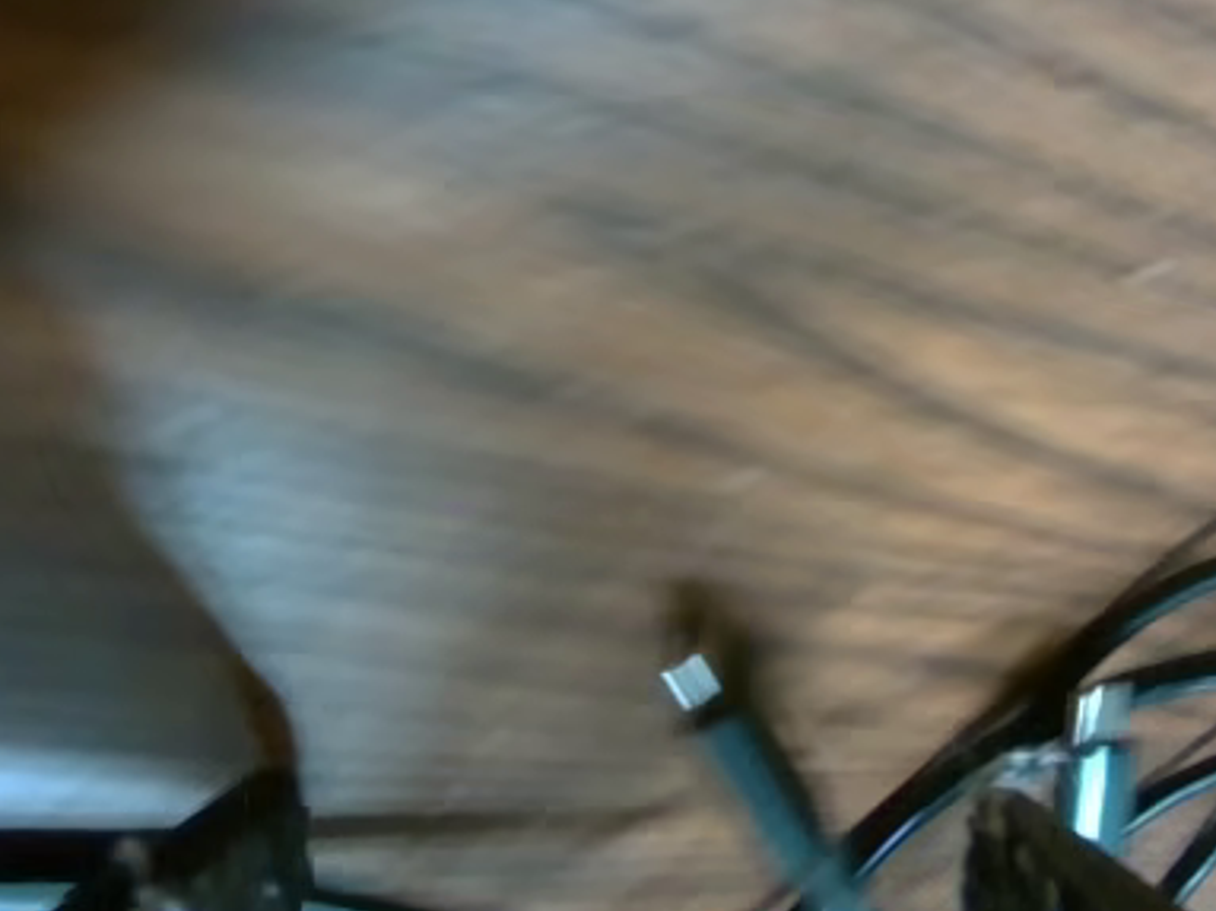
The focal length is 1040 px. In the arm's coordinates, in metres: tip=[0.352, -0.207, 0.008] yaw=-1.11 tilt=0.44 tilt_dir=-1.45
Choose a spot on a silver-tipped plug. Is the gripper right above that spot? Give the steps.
Silver-tipped plug: at (696, 684)
Spot straight below the gripper: (576, 703)
Error right in the picture: about 0.014 m
Error up in the picture: about -0.003 m
Picture right, in the arm's axes = (cos(yaw), sin(yaw)) = (cos(-1.11), sin(-1.11)) = (0.445, -0.896)
Picture up, in the arm's axes = (-sin(yaw), cos(yaw)) = (0.896, 0.445)
Move = error right * picture right + error up * picture up = 0.014 * (0.445, -0.896) + (-0.003) * (0.896, 0.445) = (0.004, -0.014) m
New position = tip + move = (0.352, -0.207) + (0.004, -0.014) = (0.356, -0.221) m
Distance to move = sqrt(0.004^2 + (-0.014)^2) = 0.015 m
Lined up (within 0.02 m)? 0.015 < 0.02, so yes
